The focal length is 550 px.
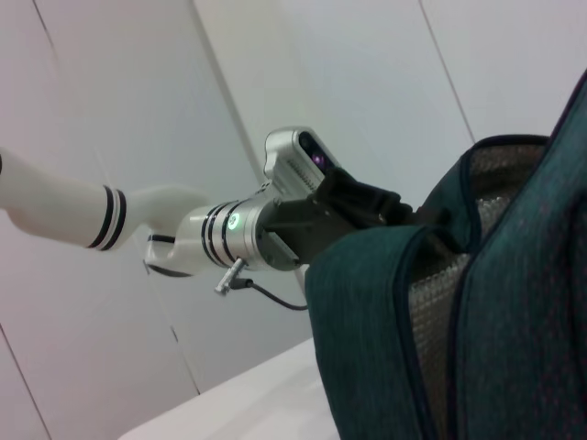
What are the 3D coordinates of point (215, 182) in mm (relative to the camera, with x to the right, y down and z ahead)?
(-223, -104, 1478)

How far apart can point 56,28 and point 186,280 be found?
712 millimetres

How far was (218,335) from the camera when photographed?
1.50 m

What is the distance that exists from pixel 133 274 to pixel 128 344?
180 mm

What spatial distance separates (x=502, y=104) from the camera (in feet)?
2.29

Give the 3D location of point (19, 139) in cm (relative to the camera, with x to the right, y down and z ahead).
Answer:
(-68.6, -20.1, 137.5)

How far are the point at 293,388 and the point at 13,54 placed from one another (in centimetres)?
118.8

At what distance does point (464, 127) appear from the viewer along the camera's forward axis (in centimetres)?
76.9

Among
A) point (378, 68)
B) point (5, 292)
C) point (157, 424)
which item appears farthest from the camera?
point (5, 292)

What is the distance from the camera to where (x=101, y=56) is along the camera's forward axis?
1.42m

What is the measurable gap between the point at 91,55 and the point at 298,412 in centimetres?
118.1

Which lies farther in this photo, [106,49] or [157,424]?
[106,49]

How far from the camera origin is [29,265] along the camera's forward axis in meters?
1.39

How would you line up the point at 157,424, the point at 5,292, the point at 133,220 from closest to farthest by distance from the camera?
the point at 133,220
the point at 157,424
the point at 5,292

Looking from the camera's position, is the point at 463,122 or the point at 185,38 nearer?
the point at 463,122

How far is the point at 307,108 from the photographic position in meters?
1.12

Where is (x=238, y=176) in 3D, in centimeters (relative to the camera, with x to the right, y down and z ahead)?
(-16.4, -12.2, 149.0)

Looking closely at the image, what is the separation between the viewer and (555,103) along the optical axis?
63.4cm

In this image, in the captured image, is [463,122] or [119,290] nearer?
[463,122]

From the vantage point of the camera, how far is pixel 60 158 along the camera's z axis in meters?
1.40

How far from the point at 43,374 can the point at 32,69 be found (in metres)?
0.76

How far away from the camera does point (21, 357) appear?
4.541 ft

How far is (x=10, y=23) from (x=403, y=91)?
105.4 cm
